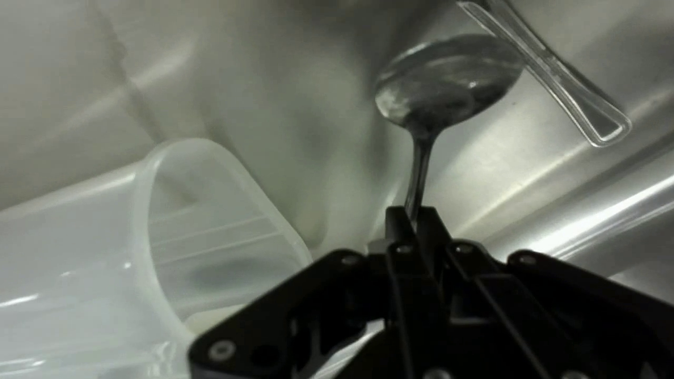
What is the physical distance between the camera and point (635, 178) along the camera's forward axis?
0.204 meters

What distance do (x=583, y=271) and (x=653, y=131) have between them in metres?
0.127

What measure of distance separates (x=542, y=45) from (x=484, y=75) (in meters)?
0.048

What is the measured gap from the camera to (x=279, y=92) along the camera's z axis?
169 millimetres

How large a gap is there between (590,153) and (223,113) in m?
0.186

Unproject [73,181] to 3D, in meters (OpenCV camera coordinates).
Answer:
(-0.138, -0.005, 0.200)

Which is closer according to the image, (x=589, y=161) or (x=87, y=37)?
(x=87, y=37)

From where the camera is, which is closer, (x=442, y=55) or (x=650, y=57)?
(x=442, y=55)

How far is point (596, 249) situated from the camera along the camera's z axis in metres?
0.222

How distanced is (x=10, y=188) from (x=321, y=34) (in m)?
0.181

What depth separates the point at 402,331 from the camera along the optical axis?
8.3 centimetres

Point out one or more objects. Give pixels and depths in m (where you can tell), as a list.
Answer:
- clear plastic utensil [574,100]
- metal spoon [447,79]: 0.135 m

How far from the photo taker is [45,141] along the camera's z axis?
18.0cm

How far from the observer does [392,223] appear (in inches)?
6.05

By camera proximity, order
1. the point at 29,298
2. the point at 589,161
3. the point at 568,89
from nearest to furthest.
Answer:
1. the point at 29,298
2. the point at 568,89
3. the point at 589,161

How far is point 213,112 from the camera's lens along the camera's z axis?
17.4 centimetres

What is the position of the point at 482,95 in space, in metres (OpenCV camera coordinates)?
(0.051, -0.034, 0.139)

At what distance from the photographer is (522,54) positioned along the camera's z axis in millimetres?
162
